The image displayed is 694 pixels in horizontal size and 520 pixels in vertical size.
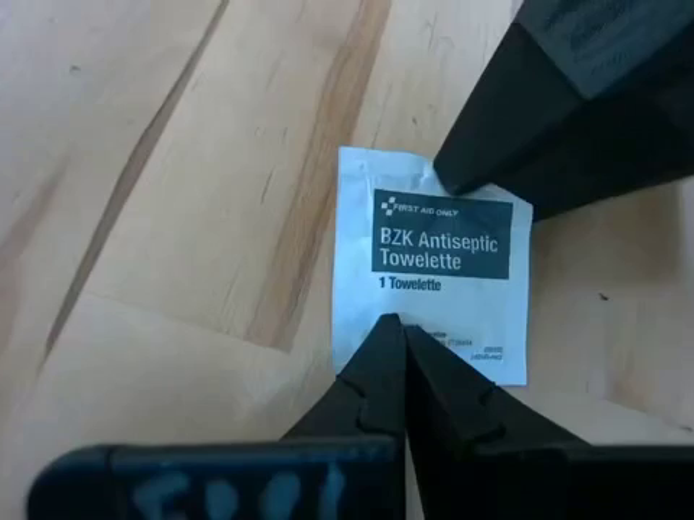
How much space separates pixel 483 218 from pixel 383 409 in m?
0.067

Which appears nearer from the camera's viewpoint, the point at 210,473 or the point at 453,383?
the point at 210,473

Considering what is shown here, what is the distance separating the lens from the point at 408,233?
11.7cm

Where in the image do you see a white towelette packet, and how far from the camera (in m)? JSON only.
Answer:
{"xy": [434, 270], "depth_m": 0.116}

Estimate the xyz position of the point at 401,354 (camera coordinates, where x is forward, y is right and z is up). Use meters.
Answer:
(0.088, 0.010, -0.018)

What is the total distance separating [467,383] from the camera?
0.075m

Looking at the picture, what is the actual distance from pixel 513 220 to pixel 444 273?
0.023m

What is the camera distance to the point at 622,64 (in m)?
0.073

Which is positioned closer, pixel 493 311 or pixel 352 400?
pixel 352 400

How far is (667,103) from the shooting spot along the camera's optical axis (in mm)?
81

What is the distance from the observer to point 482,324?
116mm

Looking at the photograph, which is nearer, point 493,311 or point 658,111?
point 658,111

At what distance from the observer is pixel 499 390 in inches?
2.86

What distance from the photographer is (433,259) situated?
11.7 cm

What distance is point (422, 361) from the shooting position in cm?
8.5

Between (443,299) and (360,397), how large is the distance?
5.1cm

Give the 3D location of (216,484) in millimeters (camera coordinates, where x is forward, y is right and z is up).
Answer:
(36, -10, -17)

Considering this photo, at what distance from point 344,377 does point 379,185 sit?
0.057 m
